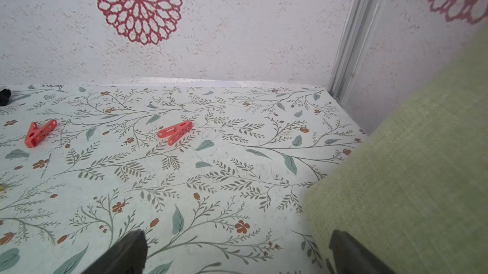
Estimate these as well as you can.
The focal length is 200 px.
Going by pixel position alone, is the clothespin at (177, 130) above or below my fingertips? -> Above.
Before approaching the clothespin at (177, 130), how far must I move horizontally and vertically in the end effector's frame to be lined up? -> Left: 9.9 cm / down: 5.6 cm.
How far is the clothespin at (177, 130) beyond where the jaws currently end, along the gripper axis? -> 22.6 cm.
